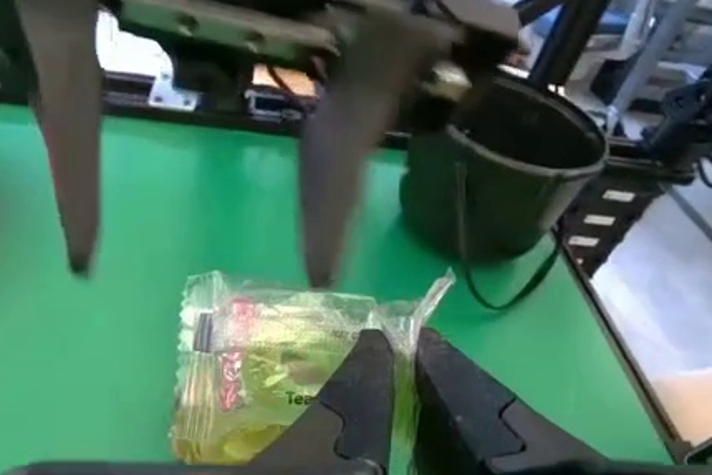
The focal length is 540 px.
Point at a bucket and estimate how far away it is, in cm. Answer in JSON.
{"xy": [502, 169], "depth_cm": 42.0}
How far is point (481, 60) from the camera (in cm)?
17.1
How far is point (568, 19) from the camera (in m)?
0.563
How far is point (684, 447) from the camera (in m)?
0.419
